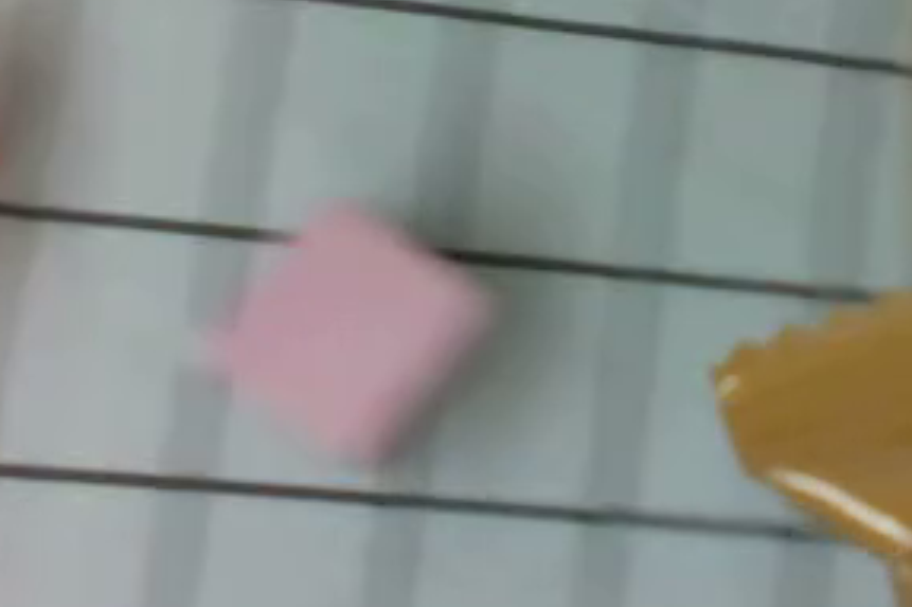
Quick check: width of the smaller box at pixel <347, 335>? Answer in a sentence.
Answer: The smaller box at pixel <347, 335> is approximately 0.034 m in width.
Find the depth of the smaller box at pixel <347, 335>. Answer in a sentence.
Answer: The camera sees the smaller box at pixel <347, 335> at a depth of 0.324 m.
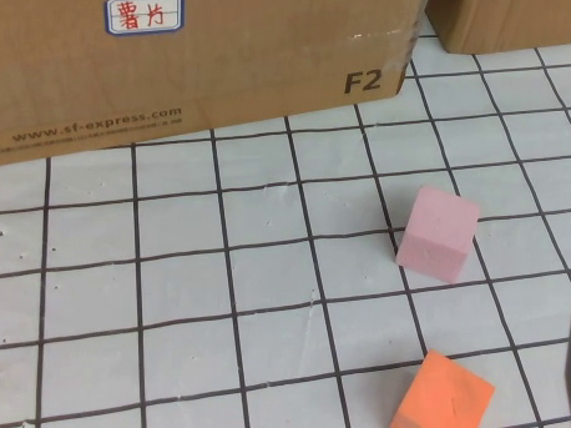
Quick check: width of the pink cube? Answer in a sentence.
Answer: The pink cube is approximately 0.035 m in width.
Find the depth of the pink cube. Answer in a sentence.
Answer: The camera sees the pink cube at a depth of 0.397 m.
